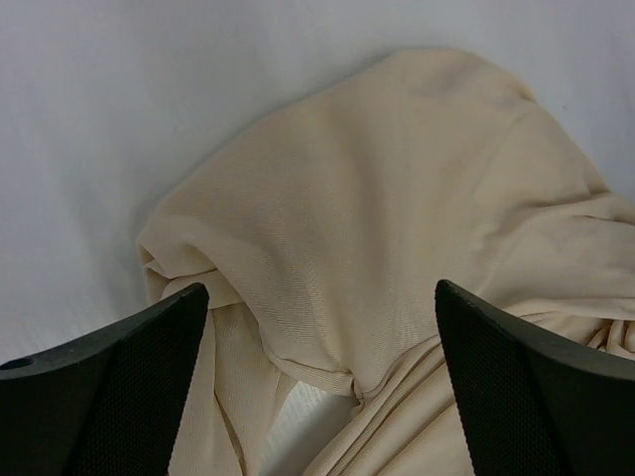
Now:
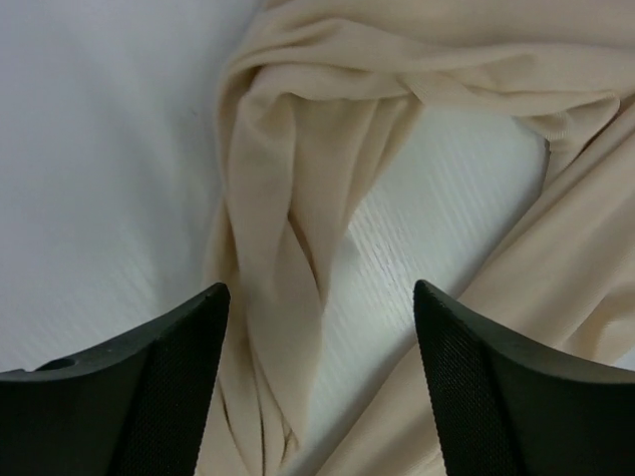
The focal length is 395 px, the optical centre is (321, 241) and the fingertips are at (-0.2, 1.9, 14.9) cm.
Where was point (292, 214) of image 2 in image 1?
[221, 406]
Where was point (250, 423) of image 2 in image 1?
out of view
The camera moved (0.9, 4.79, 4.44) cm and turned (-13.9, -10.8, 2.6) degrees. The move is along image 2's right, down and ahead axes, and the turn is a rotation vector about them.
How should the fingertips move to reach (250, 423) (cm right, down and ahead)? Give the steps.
Match in image 1: out of view, so can't triangulate
Estimated depth ≈ 16.8 cm
Right of the camera = (x − centre x) × depth ÷ focal length = (250 − 321) × 16.8 ÷ 395 = -3.0 cm
Down from the camera = (y − centre y) × depth ÷ focal length = (423 − 241) × 16.8 ÷ 395 = 7.7 cm
Offset = (right, down, depth) − fingertips = (-3.0, 7.7, 16.8) − (-0.2, 1.9, 14.9) = (-2.8, 5.8, 1.9) cm
Between the fingers? no
